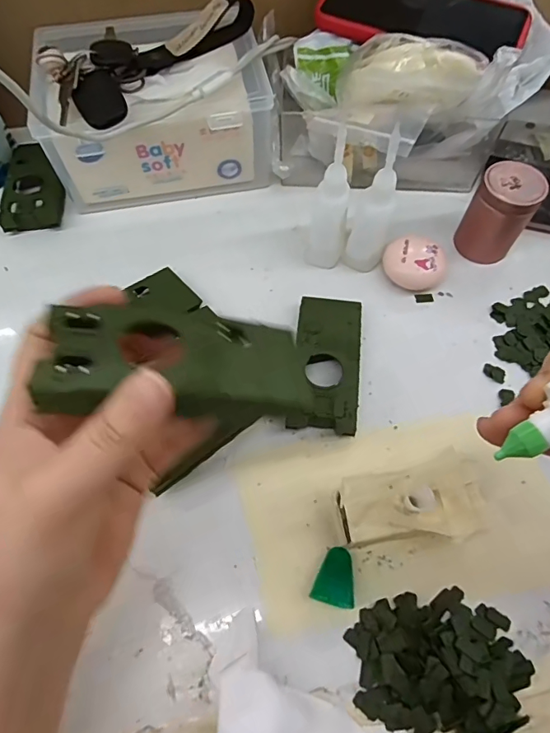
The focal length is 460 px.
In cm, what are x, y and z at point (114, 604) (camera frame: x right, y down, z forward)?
(-9.2, 13.7, 26.5)

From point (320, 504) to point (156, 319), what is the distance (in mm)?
165

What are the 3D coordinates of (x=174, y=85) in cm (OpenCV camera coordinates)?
(-7.7, -21.6, 35.4)

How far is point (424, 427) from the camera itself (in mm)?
313

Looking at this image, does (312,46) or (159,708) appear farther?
(312,46)

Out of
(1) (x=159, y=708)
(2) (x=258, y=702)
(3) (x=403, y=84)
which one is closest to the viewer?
(2) (x=258, y=702)

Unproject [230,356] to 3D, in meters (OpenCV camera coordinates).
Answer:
(-0.018, -0.004, 0.188)

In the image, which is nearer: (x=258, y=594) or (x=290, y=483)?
(x=258, y=594)

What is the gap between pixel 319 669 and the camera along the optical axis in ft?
0.828

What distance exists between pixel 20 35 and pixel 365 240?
1.096 feet

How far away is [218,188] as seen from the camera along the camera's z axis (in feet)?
1.349

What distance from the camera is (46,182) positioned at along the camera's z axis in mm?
401

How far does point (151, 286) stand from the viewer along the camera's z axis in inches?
13.95

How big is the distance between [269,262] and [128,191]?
0.139m

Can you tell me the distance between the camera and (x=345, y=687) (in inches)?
9.77

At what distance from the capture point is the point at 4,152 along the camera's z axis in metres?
0.418

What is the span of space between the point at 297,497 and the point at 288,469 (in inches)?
0.75

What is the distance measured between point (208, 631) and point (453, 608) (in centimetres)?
14.0

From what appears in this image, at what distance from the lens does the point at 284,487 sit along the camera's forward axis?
296mm

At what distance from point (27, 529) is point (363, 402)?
0.224 meters

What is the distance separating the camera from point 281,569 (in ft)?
0.899

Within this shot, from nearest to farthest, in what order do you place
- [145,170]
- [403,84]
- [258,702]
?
[258,702], [403,84], [145,170]
